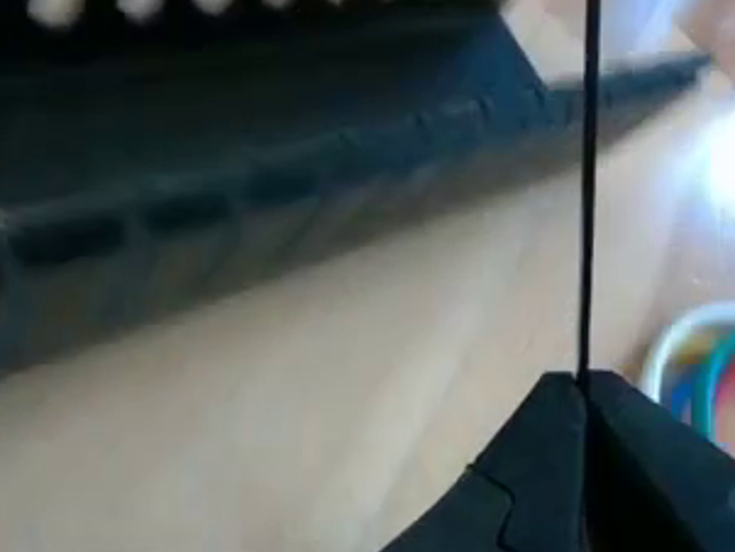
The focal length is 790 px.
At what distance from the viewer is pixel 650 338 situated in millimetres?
195

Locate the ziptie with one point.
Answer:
(587, 108)

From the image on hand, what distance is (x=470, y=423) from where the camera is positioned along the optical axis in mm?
158

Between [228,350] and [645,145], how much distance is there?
0.145 meters

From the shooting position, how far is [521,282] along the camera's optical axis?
0.594ft

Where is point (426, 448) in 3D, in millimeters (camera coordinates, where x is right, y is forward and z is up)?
(12, 152, -33)

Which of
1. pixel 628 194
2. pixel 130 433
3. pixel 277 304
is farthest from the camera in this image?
pixel 628 194

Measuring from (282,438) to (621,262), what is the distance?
0.106m

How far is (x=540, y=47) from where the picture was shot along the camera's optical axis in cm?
22.0

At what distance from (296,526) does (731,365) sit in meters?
0.131

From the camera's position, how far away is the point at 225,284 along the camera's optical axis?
0.142 metres

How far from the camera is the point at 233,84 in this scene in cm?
15.9

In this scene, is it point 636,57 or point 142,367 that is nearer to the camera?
point 142,367

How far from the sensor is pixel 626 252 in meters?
0.203

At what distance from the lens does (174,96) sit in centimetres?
15.2

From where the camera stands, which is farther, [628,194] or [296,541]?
[628,194]

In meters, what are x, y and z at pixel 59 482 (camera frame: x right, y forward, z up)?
(-0.043, 0.120, -0.029)

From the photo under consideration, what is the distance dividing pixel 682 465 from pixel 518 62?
0.155m
